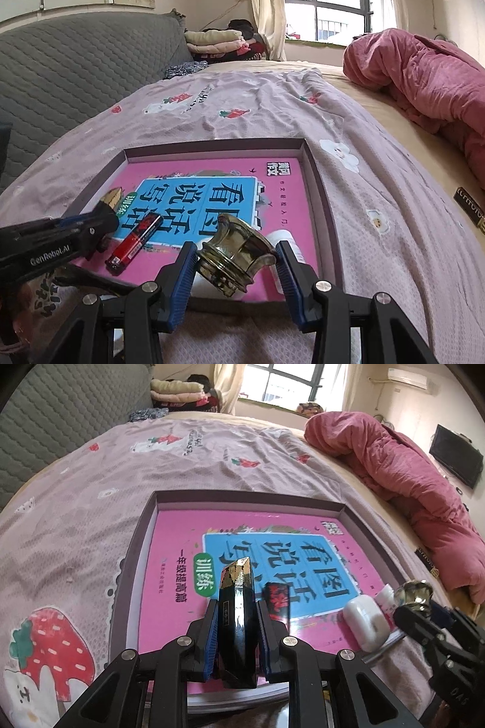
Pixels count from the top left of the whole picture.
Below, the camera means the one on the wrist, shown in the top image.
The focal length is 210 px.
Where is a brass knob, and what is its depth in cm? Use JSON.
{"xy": [236, 254], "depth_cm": 10.3}
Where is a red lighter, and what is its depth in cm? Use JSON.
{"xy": [136, 243], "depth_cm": 18.6}
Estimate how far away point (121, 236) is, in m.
0.21
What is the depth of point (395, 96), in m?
0.57
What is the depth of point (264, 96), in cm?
53.1
